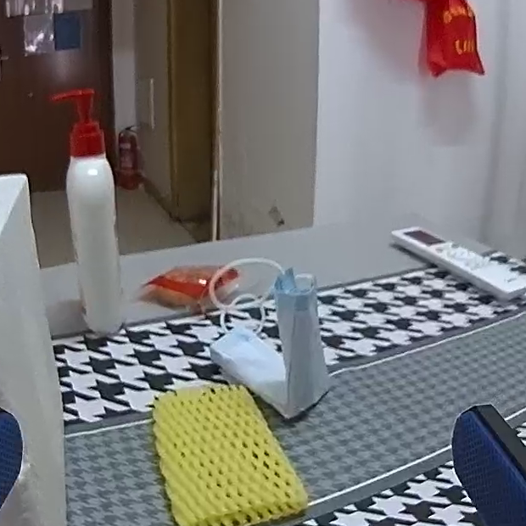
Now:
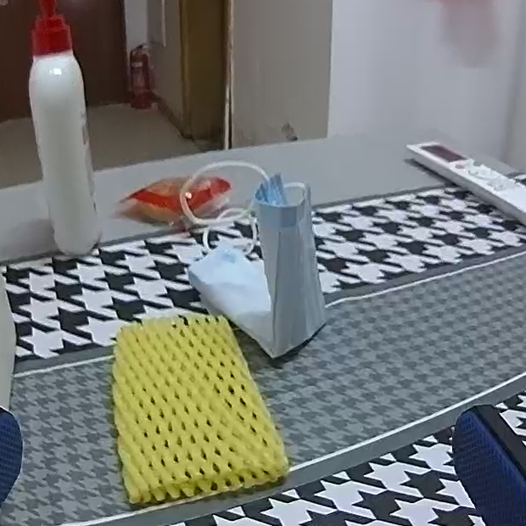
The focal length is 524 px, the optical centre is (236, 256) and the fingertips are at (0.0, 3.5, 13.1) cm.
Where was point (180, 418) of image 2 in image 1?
[217, 465]
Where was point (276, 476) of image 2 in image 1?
[298, 509]
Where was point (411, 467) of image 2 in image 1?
[407, 499]
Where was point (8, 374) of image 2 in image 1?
[61, 435]
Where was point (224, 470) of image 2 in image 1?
[256, 504]
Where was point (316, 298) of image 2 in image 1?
[321, 368]
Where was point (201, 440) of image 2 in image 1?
[236, 482]
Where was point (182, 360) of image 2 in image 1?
[214, 421]
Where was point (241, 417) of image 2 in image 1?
[266, 464]
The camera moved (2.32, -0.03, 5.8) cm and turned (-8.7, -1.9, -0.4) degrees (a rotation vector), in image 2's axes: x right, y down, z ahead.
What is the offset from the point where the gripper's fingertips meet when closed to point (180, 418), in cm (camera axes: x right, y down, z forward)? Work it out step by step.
In image 1: (217, 465)
Lens distortion: significant, but it mostly cancels in the depth
Corrected for the turn = (217, 465) rotated by (8.7, 1.9, 0.4) degrees = (234, 377)
Parallax in x = 234 - 180 = 54 px
Pixels from centre = 234 - 236 = -2 px
Depth = (focal length · move right - pixels from centre · move ahead) / parallax = (524 · 2.32 - (-2) · 5.8) / 54 = (1215.68 - (-11.6)) / 54 = 1227.28 / 54 = 22.7 cm
Right of the camera ≈ -2.5 cm
Down from the camera ≈ 7.3 cm
From the fingertips = (right, down, depth) - fingertips = (-2.5, 7.3, 22.7) - (0.0, 3.5, 13.1) = (-2.5, 3.8, 9.6) cm
Between the fingers? no
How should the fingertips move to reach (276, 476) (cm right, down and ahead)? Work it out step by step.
In image 1: (298, 509)
Lens distortion: too large to triangulate
Estimated depth ≈ 20.8 cm
Right of the camera ≈ 1.7 cm
Down from the camera ≈ 9.3 cm
From the fingertips = (right, down, depth) - fingertips = (1.7, 9.3, 20.8) - (0.0, 3.5, 13.1) = (1.7, 5.8, 7.7) cm
Between the fingers? no
